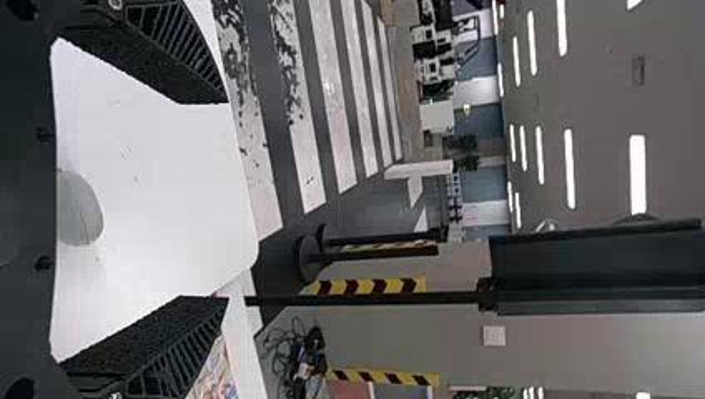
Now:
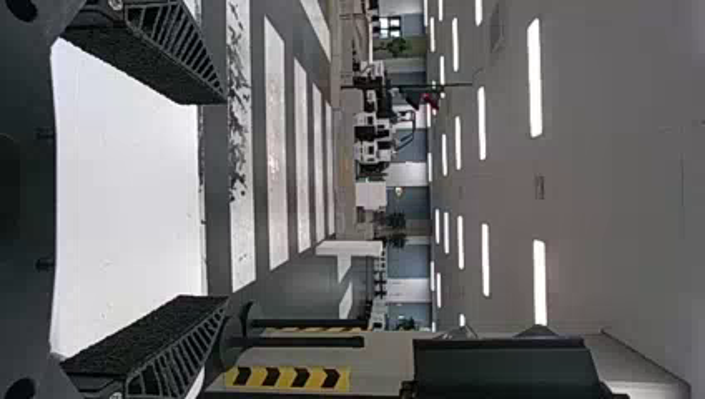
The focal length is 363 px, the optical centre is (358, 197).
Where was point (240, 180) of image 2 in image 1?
[296, 103]
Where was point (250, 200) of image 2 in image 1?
[309, 123]
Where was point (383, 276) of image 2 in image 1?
[457, 201]
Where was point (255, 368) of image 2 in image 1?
[334, 281]
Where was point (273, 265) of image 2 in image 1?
[342, 189]
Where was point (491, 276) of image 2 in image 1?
[577, 186]
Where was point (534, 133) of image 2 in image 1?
[631, 4]
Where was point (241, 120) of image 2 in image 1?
[288, 40]
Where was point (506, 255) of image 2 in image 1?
[594, 160]
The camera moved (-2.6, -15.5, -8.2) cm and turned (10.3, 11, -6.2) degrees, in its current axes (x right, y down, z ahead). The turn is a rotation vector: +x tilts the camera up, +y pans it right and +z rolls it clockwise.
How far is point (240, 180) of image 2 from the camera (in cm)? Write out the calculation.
Same point in image 1: (296, 103)
Lens distortion: small
With the camera's turn undone = (296, 103) rotated by (-10.3, -11, 6.2) degrees = (232, 157)
Parallax in y = 157 - 180 = -23 px
Pixels from centre = 157 - 197 = -40 px
Depth = (focal length * move down - pixels from centre * move ahead) / parallax = (363 * (-15.5) - (-40) * (-8.2)) / (-23) = (-5626.5 - 328) / (-23) = -5954.5 / (-23) = 258.9 cm
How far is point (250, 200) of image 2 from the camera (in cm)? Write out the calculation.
Same point in image 1: (309, 123)
Lens distortion: small
With the camera's turn undone = (309, 123) rotated by (-10.3, -11, 6.2) degrees = (242, 179)
Parallax in y = 179 - 200 = -21 px
Pixels from centre = 179 - 197 = -18 px
Depth = (focal length * move down - pixels from centre * move ahead) / parallax = (363 * (-15.5) - (-18) * (-8.2)) / (-21) = (-5626.5 - 147.6) / (-21) = -5774.1 / (-21) = 275.0 cm
